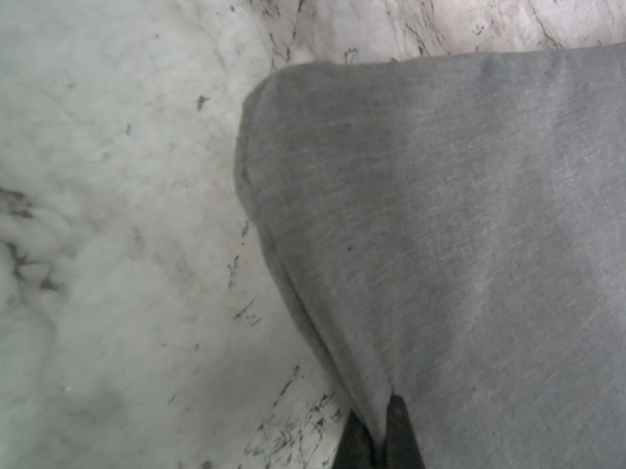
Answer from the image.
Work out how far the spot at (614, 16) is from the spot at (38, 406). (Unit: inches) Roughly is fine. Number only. 14
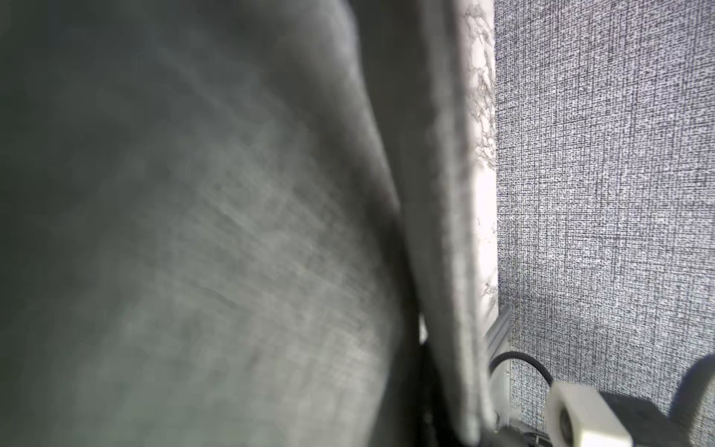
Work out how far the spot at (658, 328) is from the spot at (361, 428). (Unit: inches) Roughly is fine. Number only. 24
